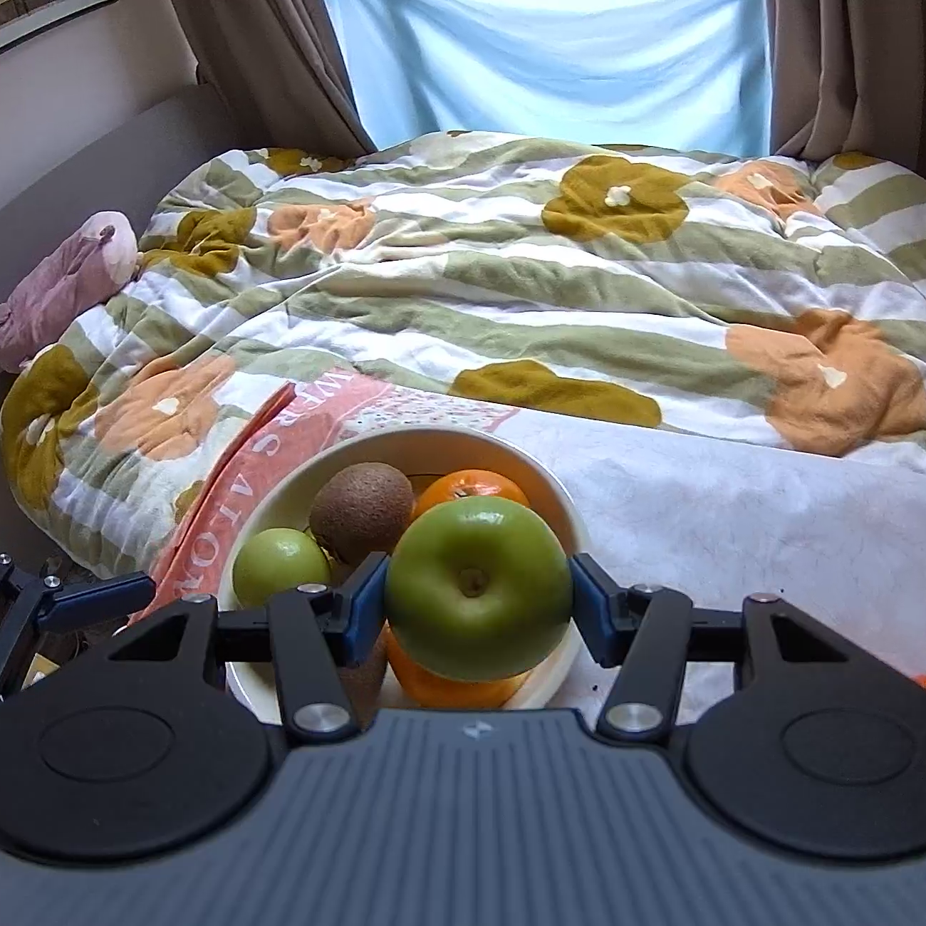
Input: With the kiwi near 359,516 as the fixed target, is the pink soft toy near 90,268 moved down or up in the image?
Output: down
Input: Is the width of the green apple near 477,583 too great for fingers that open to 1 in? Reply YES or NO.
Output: YES.
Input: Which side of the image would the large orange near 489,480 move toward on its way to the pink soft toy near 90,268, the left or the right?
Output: left
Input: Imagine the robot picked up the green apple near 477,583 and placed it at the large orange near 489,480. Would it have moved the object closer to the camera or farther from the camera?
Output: farther
